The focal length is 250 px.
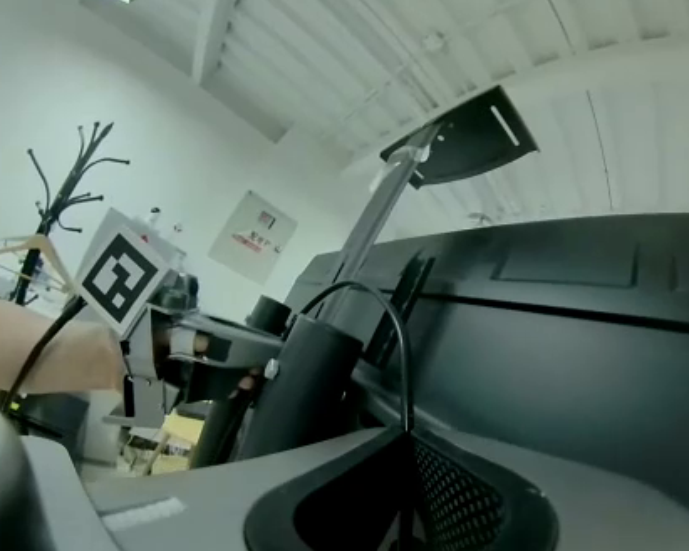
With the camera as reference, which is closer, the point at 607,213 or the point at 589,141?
the point at 589,141

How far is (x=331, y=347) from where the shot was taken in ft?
0.503

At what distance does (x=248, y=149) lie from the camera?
2.047 meters

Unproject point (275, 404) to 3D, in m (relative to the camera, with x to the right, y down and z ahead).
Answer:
(-0.045, 0.078, 0.147)

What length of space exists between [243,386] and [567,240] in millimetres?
354

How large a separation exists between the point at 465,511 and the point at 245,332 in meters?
0.216

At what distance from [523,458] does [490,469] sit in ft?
0.059

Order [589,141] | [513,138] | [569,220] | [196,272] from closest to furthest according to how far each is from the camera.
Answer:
1. [569,220]
2. [513,138]
3. [589,141]
4. [196,272]

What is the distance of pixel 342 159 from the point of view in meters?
2.317

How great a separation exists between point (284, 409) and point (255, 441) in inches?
1.22

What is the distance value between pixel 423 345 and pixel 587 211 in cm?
193.0

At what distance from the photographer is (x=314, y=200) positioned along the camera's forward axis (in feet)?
7.325

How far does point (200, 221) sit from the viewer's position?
73.20 inches

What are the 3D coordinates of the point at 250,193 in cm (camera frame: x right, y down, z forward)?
(-74.4, -64.2, 199.5)

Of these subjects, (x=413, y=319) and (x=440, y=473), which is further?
(x=413, y=319)

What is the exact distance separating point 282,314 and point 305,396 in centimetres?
21.8

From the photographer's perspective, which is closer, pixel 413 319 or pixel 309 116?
pixel 413 319

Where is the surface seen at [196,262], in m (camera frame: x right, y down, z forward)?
(-1.085, -0.114, 1.832)

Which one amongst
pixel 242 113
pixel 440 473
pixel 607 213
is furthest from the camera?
pixel 242 113

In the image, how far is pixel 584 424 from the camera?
89mm

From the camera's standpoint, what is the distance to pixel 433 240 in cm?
38.0

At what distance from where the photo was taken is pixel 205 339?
20.1 cm

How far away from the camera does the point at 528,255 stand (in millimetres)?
207
